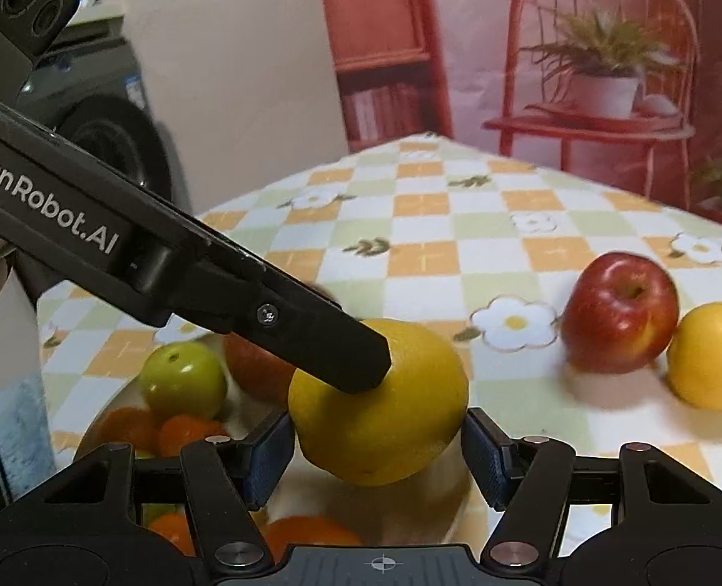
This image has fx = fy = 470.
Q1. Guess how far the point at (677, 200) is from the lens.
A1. 82.3 centimetres

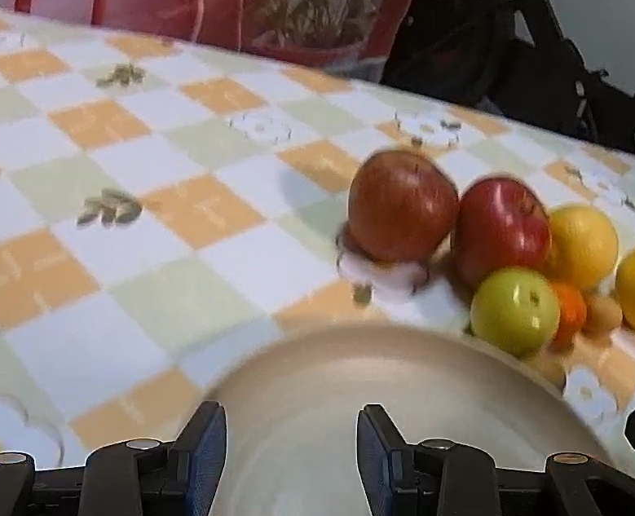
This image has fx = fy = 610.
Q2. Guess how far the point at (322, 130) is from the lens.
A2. 44.7 centimetres

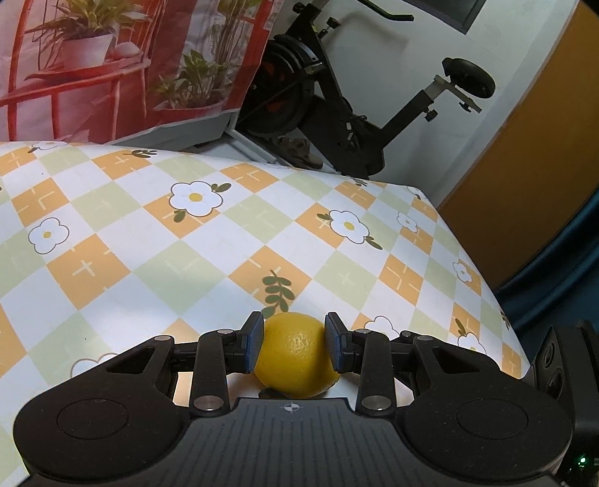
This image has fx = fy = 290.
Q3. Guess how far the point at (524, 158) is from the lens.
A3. 52.7 centimetres

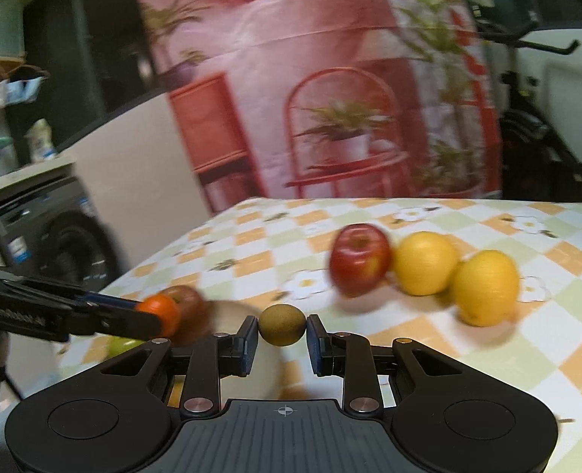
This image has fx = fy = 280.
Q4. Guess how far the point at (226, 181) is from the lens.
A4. 89.9 centimetres

